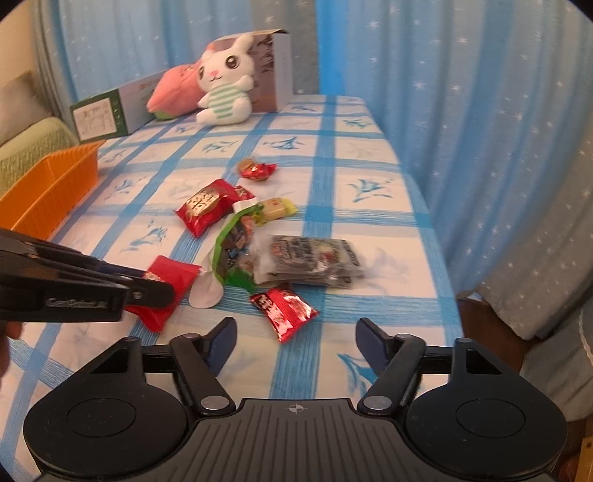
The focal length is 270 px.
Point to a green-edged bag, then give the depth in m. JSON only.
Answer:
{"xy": [233, 252], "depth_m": 0.219}

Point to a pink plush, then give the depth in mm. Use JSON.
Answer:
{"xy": [174, 88], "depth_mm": 506}

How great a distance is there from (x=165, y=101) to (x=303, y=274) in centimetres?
56.5

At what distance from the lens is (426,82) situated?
0.54 m

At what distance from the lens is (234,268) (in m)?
0.22

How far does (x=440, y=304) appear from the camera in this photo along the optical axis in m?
0.20

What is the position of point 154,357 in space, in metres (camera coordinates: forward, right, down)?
(0.080, -0.047, 0.033)

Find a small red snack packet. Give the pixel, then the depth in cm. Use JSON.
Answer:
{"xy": [283, 309], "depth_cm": 18.8}

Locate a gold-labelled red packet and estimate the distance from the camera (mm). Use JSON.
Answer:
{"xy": [206, 206], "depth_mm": 262}

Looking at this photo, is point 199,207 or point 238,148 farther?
point 238,148

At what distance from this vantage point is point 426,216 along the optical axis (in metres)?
0.28

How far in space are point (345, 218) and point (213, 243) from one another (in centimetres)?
13.2

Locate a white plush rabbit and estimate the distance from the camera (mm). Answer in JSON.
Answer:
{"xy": [226, 88], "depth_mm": 436}

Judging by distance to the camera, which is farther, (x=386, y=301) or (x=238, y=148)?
(x=238, y=148)

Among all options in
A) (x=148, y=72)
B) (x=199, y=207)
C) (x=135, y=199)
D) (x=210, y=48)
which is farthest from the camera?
(x=148, y=72)

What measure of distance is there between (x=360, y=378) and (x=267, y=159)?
304 millimetres

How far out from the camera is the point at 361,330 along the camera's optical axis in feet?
0.39

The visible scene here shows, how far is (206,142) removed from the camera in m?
0.43

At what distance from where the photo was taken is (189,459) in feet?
0.13

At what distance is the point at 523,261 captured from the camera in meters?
0.78

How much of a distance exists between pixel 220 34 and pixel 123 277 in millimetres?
870

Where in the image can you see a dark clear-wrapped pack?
(311, 259)

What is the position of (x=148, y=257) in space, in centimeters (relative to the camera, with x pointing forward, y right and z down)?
(25.0, -14.7, 0.1)
